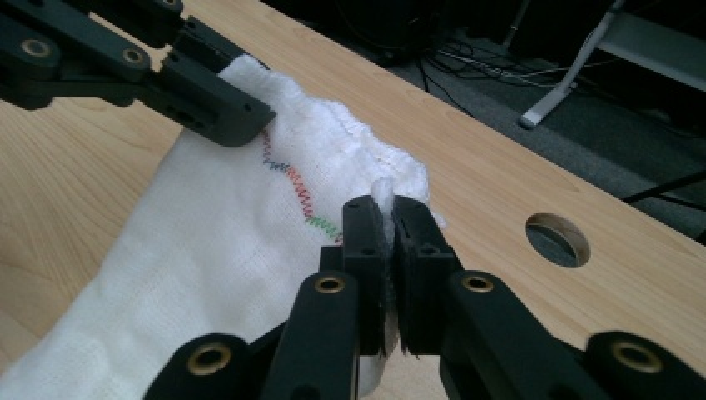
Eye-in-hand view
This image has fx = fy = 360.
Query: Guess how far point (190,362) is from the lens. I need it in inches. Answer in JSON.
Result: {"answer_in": 2.1}
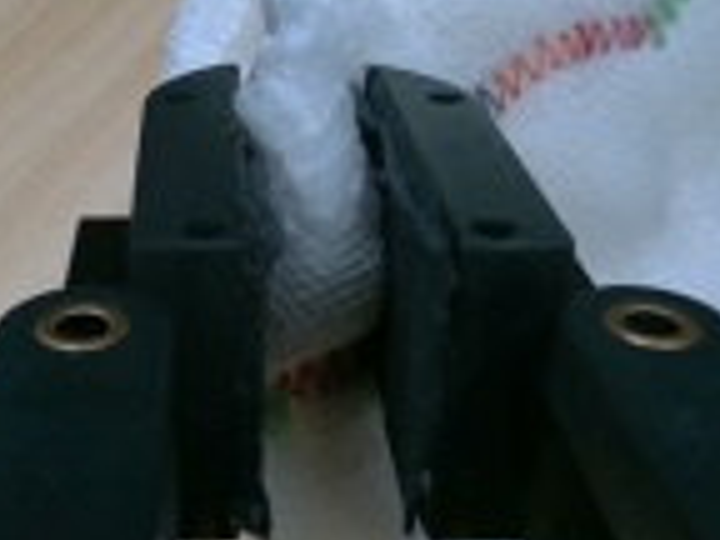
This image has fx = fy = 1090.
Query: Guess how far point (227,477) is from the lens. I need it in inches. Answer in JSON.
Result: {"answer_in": 3.1}
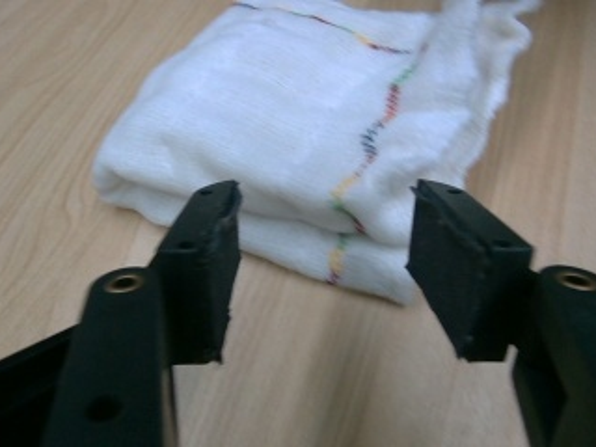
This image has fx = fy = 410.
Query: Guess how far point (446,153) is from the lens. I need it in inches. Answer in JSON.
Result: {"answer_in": 5.8}
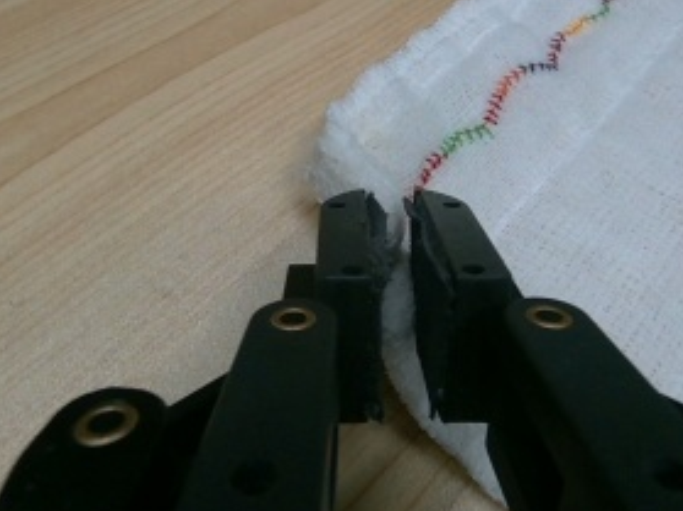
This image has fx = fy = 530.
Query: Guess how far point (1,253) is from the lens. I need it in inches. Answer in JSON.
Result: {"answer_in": 4.3}
